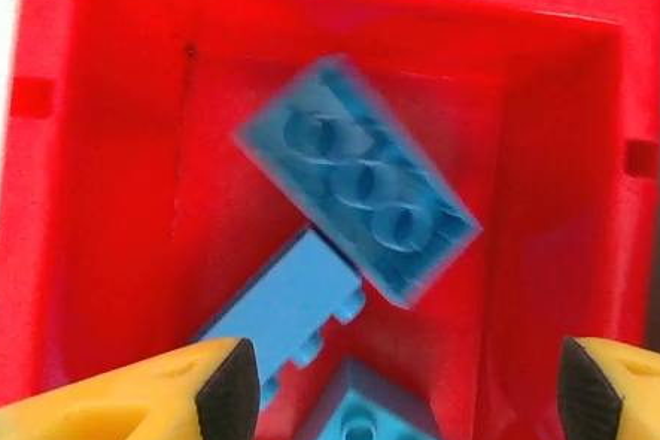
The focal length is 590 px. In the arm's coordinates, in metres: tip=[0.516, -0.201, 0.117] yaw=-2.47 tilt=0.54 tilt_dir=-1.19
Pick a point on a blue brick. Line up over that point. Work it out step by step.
Blue brick: at (325, 139)
Spot straight below the gripper: (367, 298)
Error right in the image ≈ -0.011 m
Error up in the image ≈ 0.041 m
Image right, in the arm's axes = (cos(yaw), sin(yaw)) = (cos(-2.47), sin(-2.47)) = (-0.783, -0.622)
Image up, in the arm's axes = (-sin(yaw), cos(yaw)) = (0.622, -0.783)
Move = error right × image right + error up × image up = -0.011 × (-0.783, -0.622) + 0.041 × (0.622, -0.783) = (0.034, -0.025) m
New position = tip + move = (0.516, -0.201) + (0.034, -0.025) = (0.550, -0.226) m
Distance to move = √(0.034² + (-0.025)²) = 0.042 m
Lined up before moving (within 0.02 m)? 0.042 ≥ 0.02, so no
